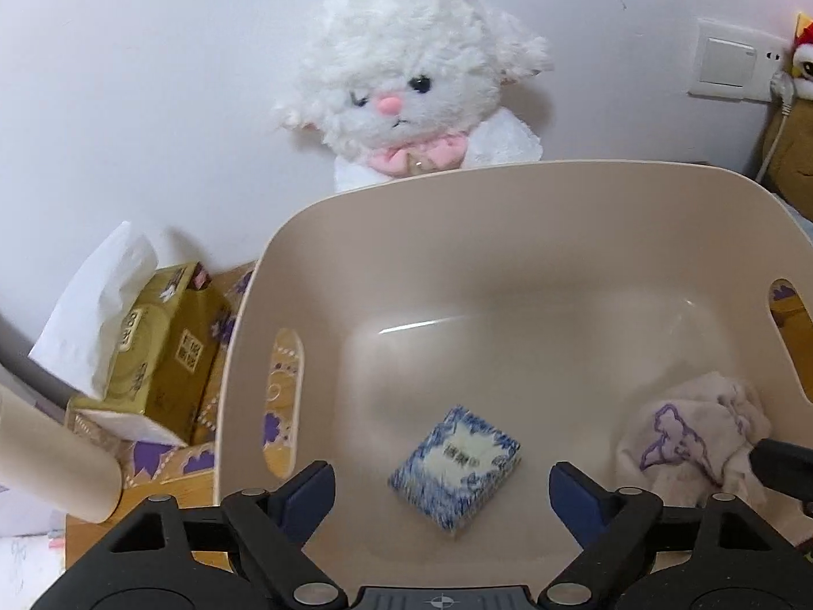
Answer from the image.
Does the blue-and-white tissue packet measure wider than 4 cm across? (yes/no)
Answer: Yes
Say how far the beige plastic bin located at (560, 232) is from the blue-and-white tissue packet located at (456, 469).
Answer: 15.4 cm
